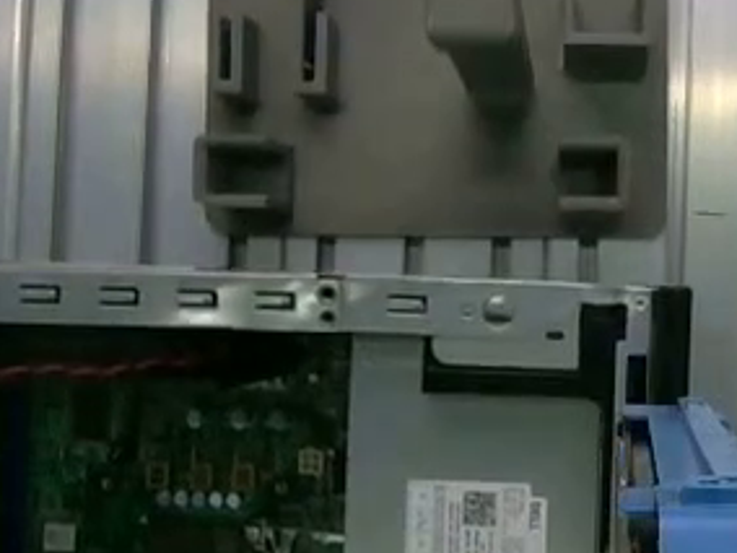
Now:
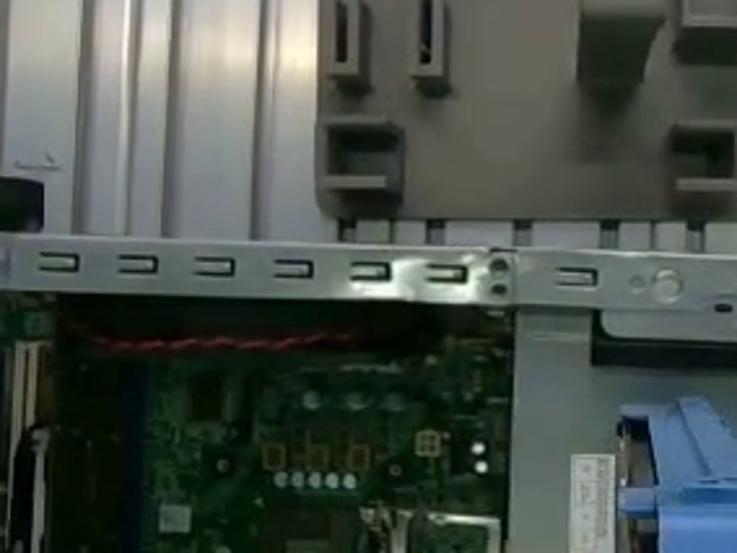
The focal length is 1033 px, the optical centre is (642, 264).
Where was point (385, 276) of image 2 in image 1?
[212, 303]
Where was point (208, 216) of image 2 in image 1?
[100, 233]
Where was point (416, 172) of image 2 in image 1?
[306, 189]
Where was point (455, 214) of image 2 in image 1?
[345, 231]
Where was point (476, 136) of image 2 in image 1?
[365, 152]
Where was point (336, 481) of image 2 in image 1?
[219, 500]
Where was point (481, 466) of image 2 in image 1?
hidden
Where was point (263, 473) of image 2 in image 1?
[147, 492]
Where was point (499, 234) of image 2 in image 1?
[387, 252]
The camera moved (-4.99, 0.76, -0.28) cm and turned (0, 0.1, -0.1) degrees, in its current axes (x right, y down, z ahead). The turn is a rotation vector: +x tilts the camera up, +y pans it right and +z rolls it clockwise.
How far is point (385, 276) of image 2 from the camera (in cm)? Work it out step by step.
Match in image 1: (212, 303)
Lens distortion: small
Without the rotation = (212, 303) rotated by (0, -0.1, 0.1) degrees = (210, 302)
Parallax in x = 210 − 385 = -175 px
Pixels from centre = 210 − 642 = -432 px
Depth = (focal length × move right − pixels from centre × move ahead) / parallax = (1033 × (-4.99) − (-432) × (-0.28)) / (-175) = (-5154.67 − 120.96) / (-175) = -5275.63 / (-175) = 30.1 cm
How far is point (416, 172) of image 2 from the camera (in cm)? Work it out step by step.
Match in image 1: (306, 189)
Lens distortion: small
Without the rotation = (306, 189) rotated by (0, -0.1, 0.1) degrees = (304, 188)
Parallax in x = 304 − 416 = -112 px
Pixels from centre = 304 − 642 = -338 px
Depth = (focal length × move right − pixels from centre × move ahead) / parallax = (1033 × (-4.99) − (-338) × (-0.28)) / (-112) = (-5154.67 − 94.64) / (-112) = -5249.31 / (-112) = 46.9 cm
